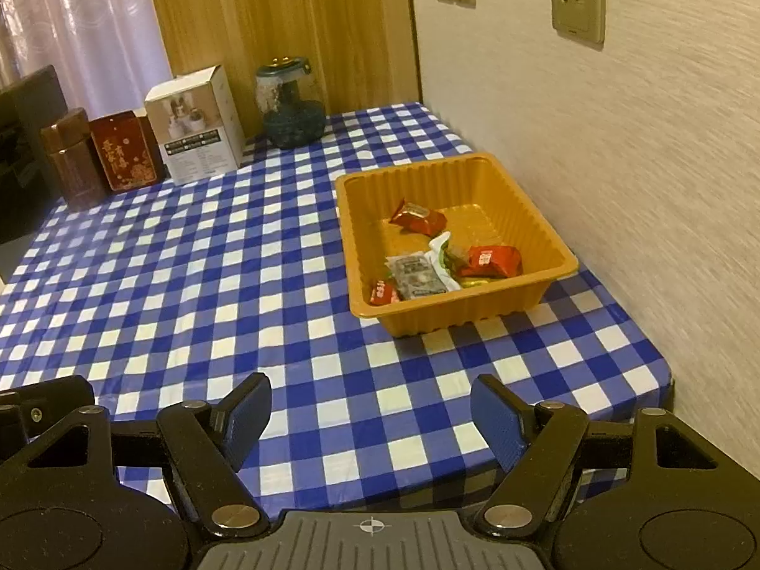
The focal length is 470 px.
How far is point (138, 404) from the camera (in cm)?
43.0
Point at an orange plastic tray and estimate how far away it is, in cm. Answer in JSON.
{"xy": [488, 209], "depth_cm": 59.6}
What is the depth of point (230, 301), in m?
0.546
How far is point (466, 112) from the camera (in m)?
0.761
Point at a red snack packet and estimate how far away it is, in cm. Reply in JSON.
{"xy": [415, 218], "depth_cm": 57.9}
